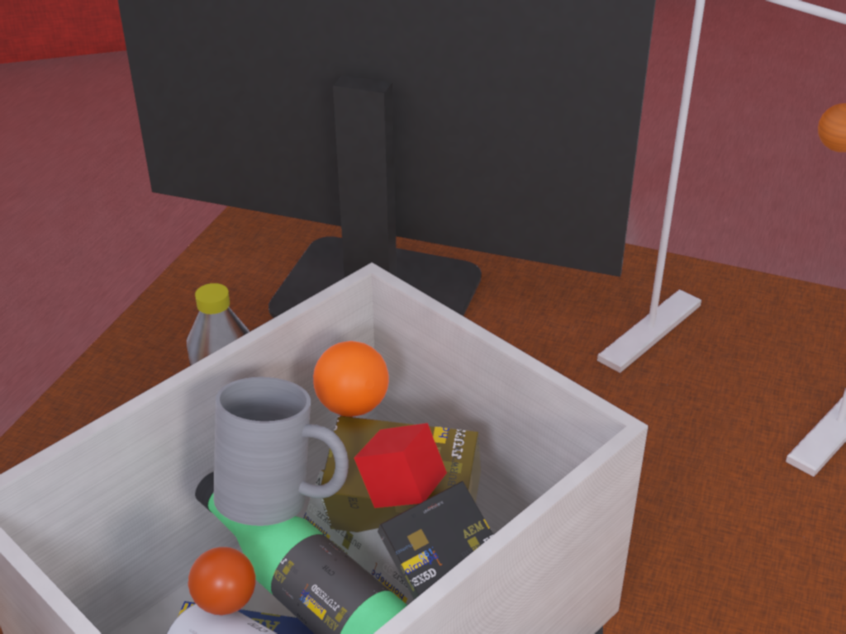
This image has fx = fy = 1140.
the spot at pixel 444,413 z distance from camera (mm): 1023
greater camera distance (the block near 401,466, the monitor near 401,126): monitor
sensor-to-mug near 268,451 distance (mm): 849
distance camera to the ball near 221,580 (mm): 783
